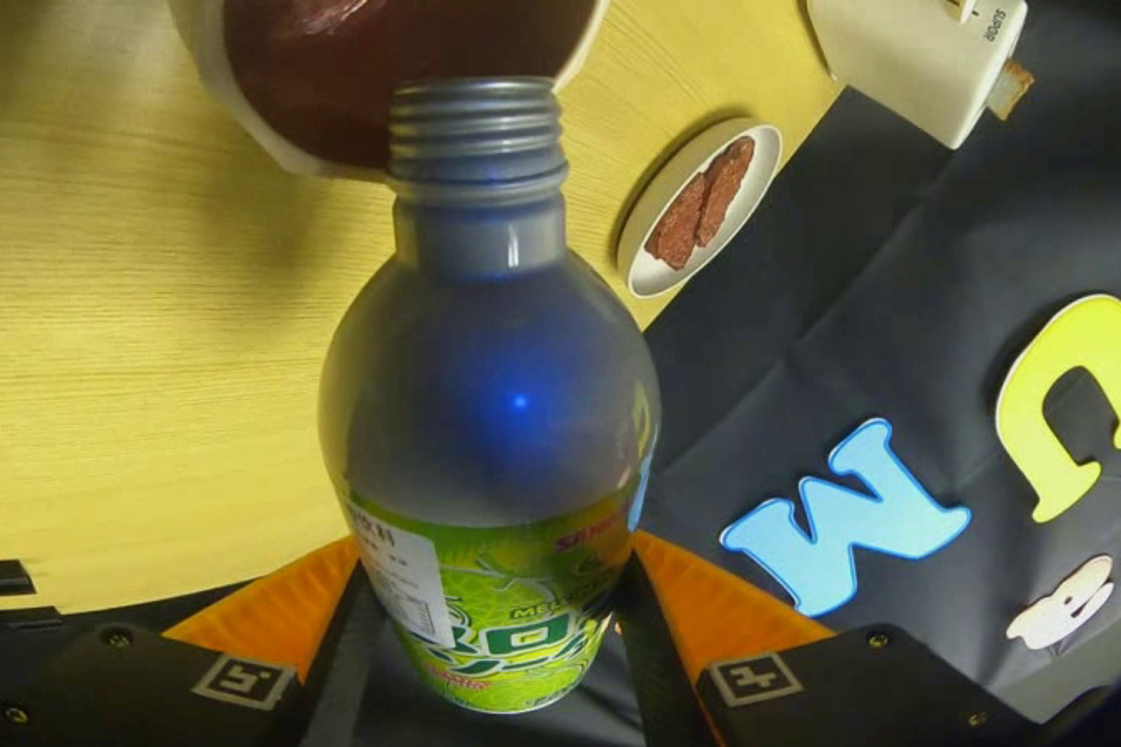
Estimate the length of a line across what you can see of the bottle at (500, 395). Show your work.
Physical size ≈ 5.8 cm
Edge pixels: (319, 395), (658, 395)
Size in pixels = 658 - 319 = 339 px
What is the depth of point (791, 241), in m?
0.636
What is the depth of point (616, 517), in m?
0.093
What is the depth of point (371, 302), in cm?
8.7
